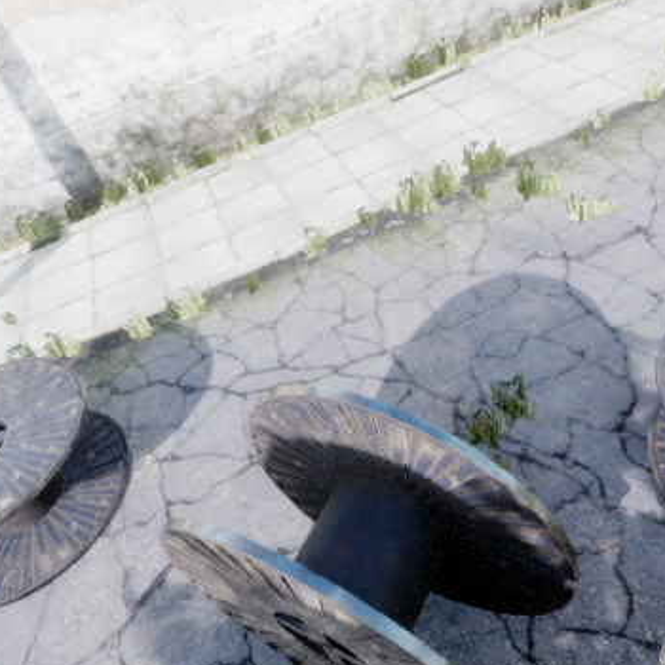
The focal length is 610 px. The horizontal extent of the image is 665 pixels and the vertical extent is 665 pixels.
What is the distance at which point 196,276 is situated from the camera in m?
8.00

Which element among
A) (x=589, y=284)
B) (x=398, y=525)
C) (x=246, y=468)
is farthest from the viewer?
(x=589, y=284)

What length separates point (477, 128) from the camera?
8.82 metres

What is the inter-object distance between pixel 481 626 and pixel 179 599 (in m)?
2.29

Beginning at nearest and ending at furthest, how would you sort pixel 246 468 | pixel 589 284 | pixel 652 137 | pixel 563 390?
1. pixel 563 390
2. pixel 246 468
3. pixel 589 284
4. pixel 652 137

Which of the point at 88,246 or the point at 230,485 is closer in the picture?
the point at 230,485

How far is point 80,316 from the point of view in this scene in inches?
318

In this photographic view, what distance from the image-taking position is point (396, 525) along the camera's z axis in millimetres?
3242

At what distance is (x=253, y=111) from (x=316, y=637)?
9027 mm

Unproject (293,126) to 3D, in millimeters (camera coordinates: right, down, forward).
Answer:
(-686, -3653, 10626)

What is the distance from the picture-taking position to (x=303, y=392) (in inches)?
124

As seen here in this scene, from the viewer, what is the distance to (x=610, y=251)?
6236 mm

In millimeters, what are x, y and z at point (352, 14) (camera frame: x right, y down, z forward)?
(333, -5288, 9901)

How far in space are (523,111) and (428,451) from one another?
7.42 m

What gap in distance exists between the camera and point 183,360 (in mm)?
6856

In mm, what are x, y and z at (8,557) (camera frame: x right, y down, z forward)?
(-2872, 1989, 5497)

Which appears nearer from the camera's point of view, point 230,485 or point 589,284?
point 230,485

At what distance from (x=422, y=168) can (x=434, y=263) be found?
2.17 meters

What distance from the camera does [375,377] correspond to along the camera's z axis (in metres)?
5.89

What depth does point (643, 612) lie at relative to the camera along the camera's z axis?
152 inches

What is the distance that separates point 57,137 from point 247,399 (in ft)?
20.3

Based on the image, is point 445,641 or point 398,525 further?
point 445,641

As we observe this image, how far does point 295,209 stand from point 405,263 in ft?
7.39
